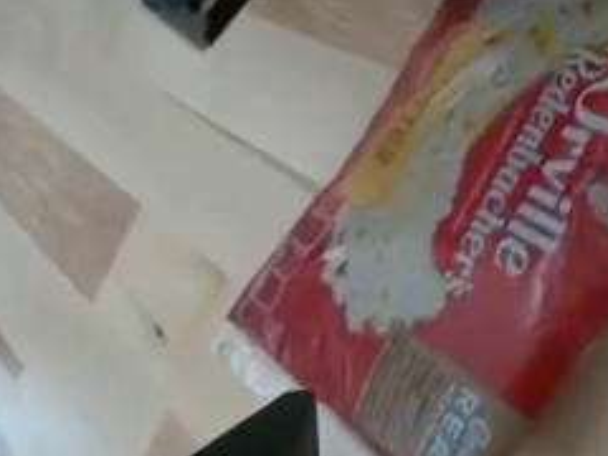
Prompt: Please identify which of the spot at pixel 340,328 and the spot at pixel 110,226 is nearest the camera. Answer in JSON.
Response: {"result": "spot at pixel 340,328"}

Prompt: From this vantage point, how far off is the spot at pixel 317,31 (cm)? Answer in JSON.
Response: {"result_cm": 29.3}

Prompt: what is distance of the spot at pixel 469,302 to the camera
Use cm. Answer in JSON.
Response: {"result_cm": 19.5}

